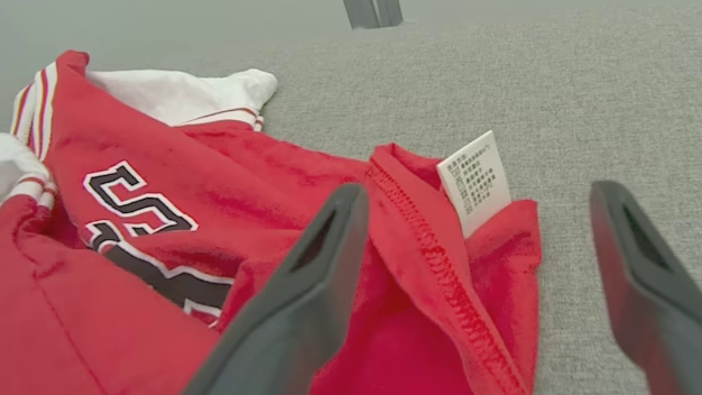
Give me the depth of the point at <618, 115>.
Around 0.260 m.

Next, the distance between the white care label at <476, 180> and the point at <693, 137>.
Around 0.124 m.

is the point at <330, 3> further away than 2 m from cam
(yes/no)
No.

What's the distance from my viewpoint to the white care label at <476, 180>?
Around 0.191 m.

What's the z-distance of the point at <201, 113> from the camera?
Around 0.337 m.

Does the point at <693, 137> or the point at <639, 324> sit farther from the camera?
The point at <693, 137>.

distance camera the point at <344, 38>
Around 0.432 m.

